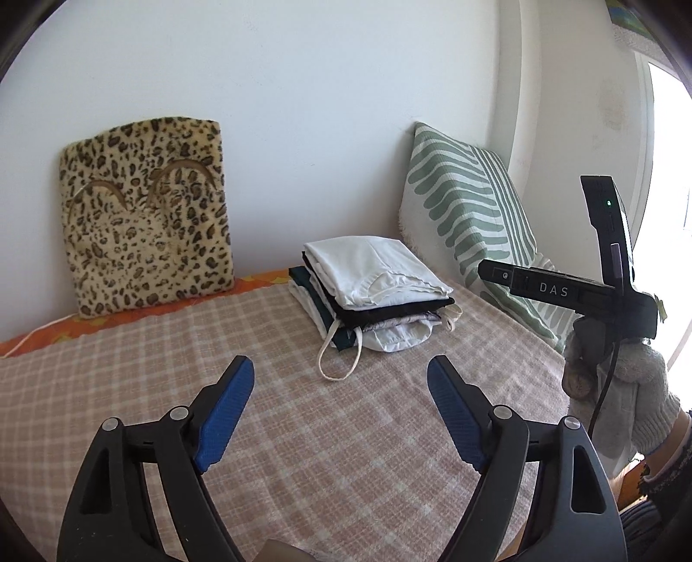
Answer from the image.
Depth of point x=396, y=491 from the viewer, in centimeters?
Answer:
21.2 cm from the camera.
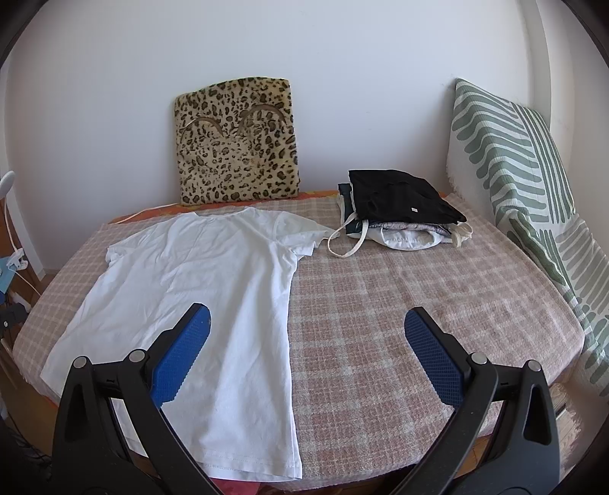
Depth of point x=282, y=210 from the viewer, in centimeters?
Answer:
55.6 cm from the camera.
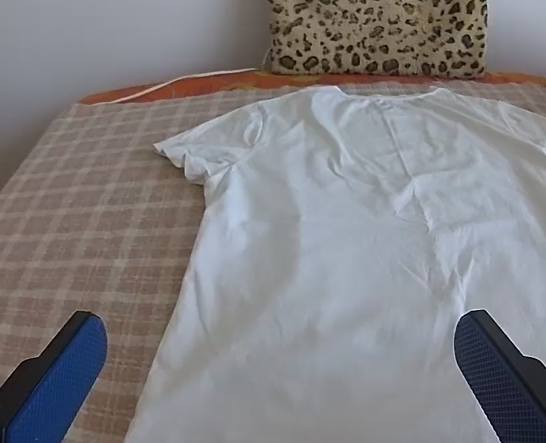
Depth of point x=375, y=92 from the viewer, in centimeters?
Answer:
55.4 cm from the camera.
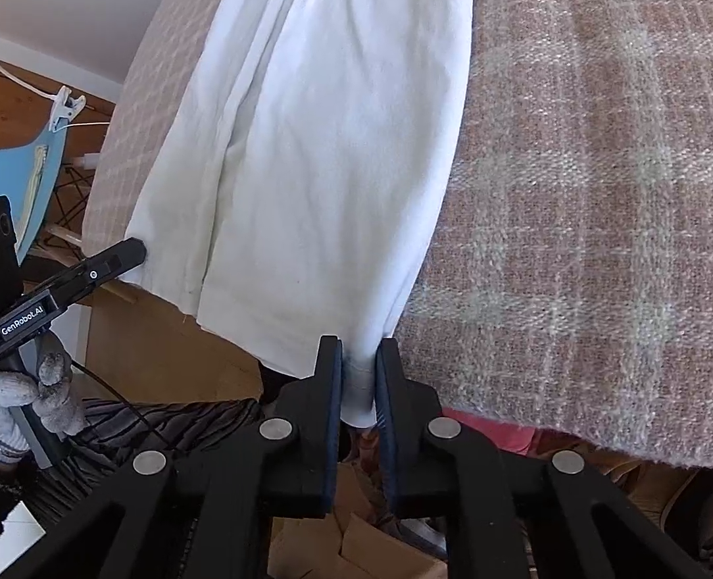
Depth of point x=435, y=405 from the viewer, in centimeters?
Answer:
9.6 cm from the camera.
